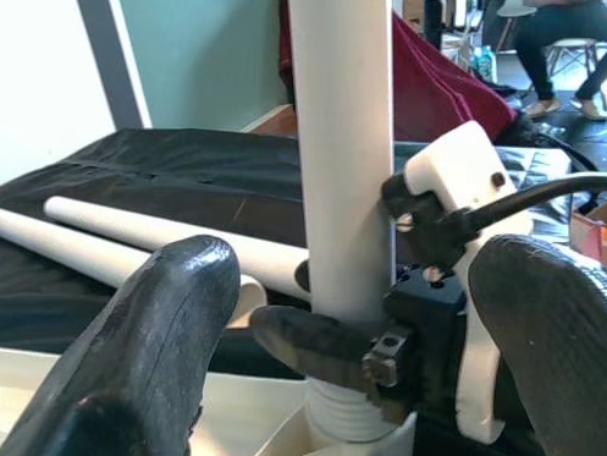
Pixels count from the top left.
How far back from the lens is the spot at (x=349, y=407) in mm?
About 193mm.
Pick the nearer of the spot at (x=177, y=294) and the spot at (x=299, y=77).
The closer one is the spot at (x=177, y=294).
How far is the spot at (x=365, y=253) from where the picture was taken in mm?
Looks like 178mm.
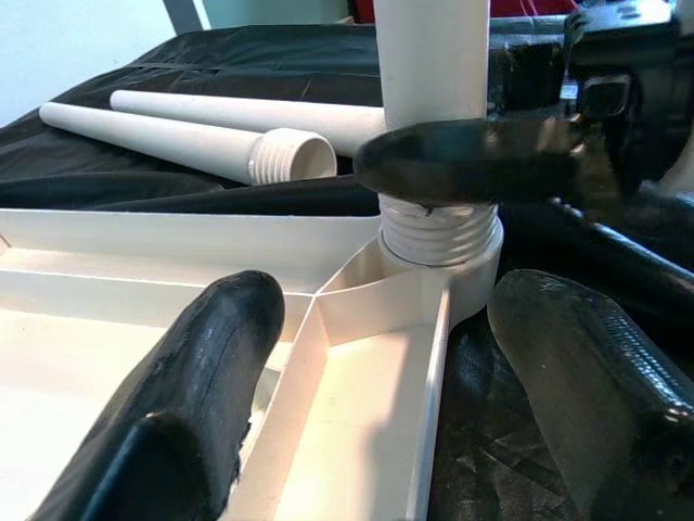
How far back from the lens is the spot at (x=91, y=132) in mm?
About 442mm.
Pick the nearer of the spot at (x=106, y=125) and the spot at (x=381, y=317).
The closer one is the spot at (x=381, y=317).
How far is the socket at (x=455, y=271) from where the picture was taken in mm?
Looks like 174mm.
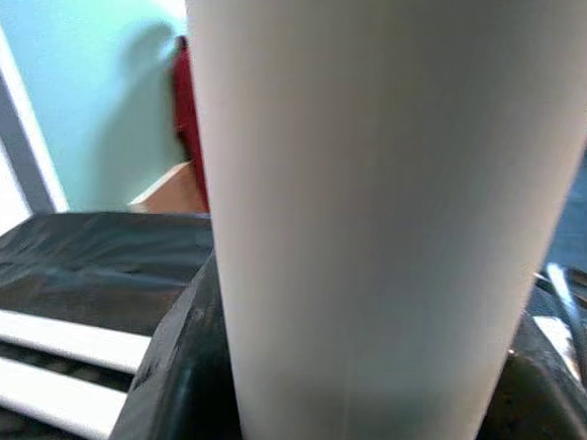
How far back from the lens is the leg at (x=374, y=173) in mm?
About 43mm.
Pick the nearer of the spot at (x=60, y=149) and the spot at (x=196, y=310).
The closer one is the spot at (x=196, y=310).
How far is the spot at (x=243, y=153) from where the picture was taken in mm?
Looks like 49mm.
